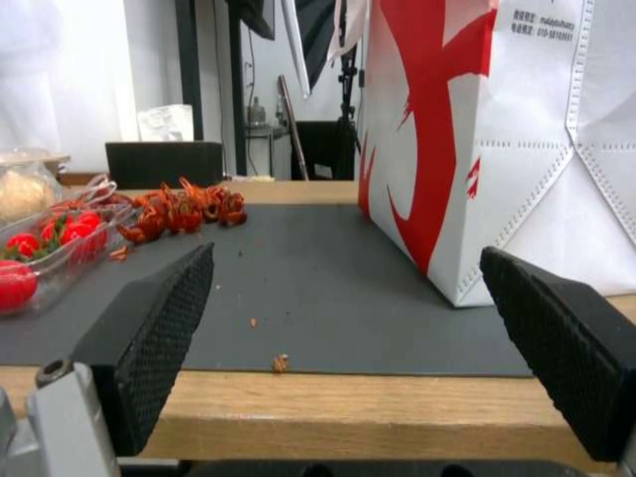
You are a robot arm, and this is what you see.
The estimated depth of the spot at pixel (256,289) from the camera is 28.4 cm.
The distance from the camera to the spot at pixel (468,283) comes out to 24.7 cm.
For the spot at pixel (301,144) versus the spot at pixel (84,27), closer to the camera is the spot at pixel (84,27).
The spot at pixel (436,46) has a depth from the camera of 25.4 cm.
The estimated depth of the spot at pixel (276,267) from the camera is 32.4 cm.
The vector from the spot at pixel (468,283) to the spot at pixel (256,289) has a length of 17.5 cm.
The spot at pixel (103,57) sits 73.7 cm from the camera.
Between the spot at pixel (436,46) and the spot at pixel (84,27), the distance is 83.4 cm.
